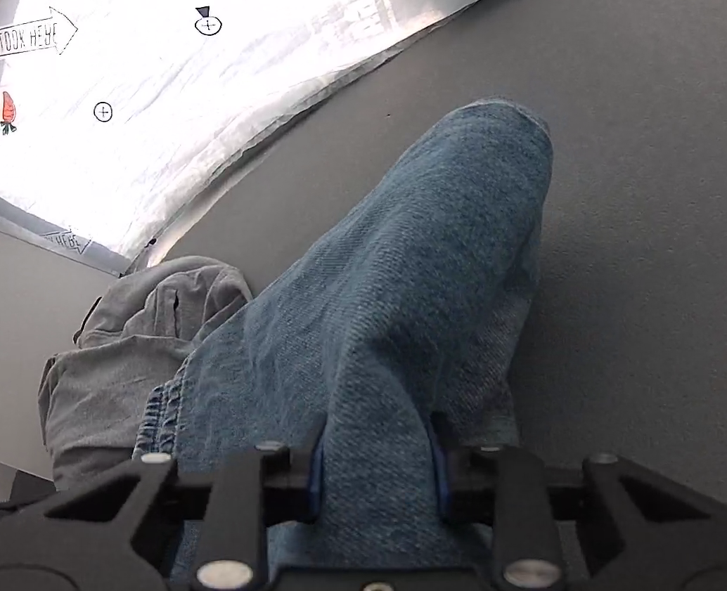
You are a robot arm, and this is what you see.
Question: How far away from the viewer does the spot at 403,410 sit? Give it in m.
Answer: 0.111

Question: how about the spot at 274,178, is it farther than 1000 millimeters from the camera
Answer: No.

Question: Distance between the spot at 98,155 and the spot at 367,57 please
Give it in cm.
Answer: 41.3

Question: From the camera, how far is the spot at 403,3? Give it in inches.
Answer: 15.5

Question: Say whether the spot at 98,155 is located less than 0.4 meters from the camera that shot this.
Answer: No.

